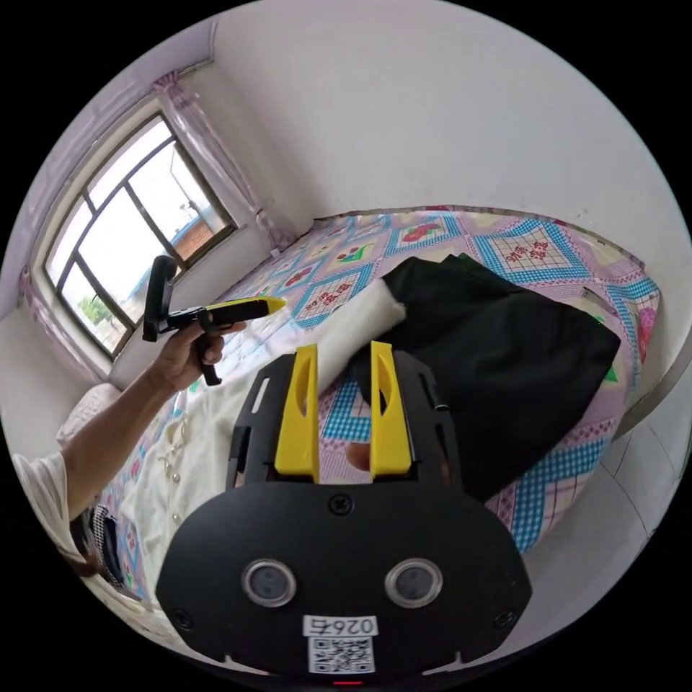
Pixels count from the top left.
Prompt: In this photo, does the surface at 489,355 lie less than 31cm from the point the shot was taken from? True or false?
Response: True.

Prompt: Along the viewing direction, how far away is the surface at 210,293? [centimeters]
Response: Around 161.7cm.

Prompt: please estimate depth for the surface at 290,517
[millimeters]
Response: Around 41mm.

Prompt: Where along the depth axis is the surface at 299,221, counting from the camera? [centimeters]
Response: Around 166.0cm.

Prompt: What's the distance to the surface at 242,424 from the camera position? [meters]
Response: Around 0.071m.

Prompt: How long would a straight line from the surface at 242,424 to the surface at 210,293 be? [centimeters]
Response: Around 206.5cm.

